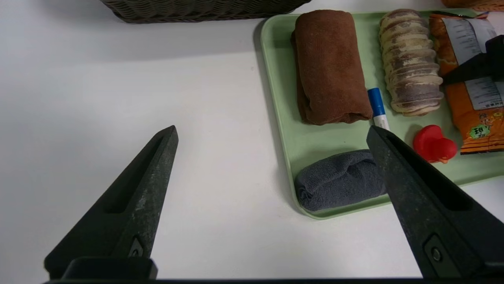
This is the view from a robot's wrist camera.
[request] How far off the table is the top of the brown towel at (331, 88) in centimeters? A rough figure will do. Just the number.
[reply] 6
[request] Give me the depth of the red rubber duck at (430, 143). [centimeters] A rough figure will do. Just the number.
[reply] 33
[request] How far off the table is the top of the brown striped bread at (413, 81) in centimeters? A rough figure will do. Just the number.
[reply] 5
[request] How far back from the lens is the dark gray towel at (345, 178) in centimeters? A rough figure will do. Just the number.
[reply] 27
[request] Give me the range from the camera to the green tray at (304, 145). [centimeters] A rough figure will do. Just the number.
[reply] 32
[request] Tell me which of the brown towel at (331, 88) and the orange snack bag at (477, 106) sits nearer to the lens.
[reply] brown towel
